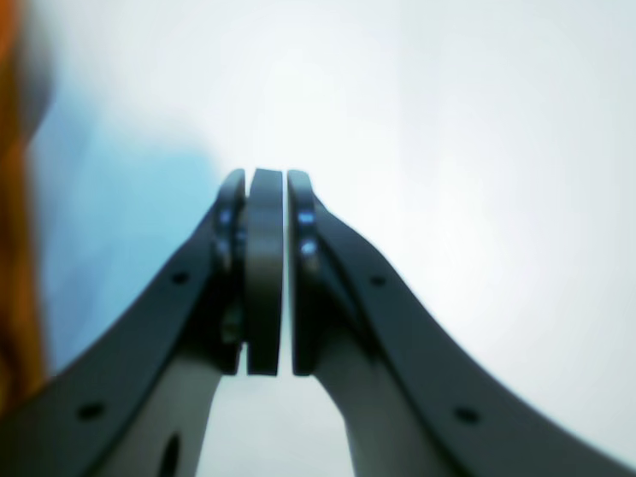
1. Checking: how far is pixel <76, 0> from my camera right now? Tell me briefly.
I'd estimate 0.151 m.
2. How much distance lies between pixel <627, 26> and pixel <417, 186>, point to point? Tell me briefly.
About 0.090 m.
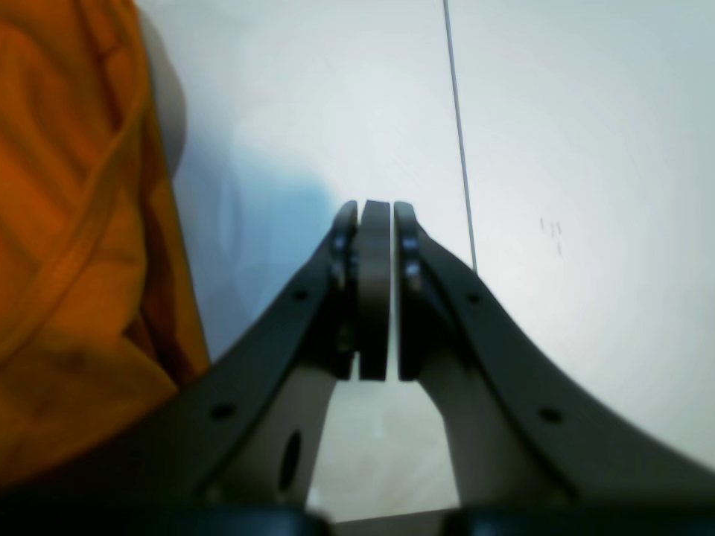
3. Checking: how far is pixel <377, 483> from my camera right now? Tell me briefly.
I'd estimate 0.182 m.
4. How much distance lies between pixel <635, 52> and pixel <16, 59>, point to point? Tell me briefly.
About 0.235 m.
